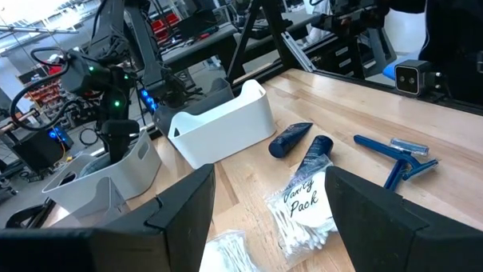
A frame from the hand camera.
<question>If the gripper picked up the blue razor at column 393, row 151, would it bring it closer to the camera or farther from the camera to place it at the white tray at column 222, row 128?</question>
<answer>Farther</answer>
<question>From the camera's perspective, does the hand sit right or left of the blue razor at column 393, row 151?</question>
<answer>Left</answer>
<question>Hey, can you tell me whether the white tray at column 222, row 128 is to the left of the gripper?</question>
<answer>Yes</answer>
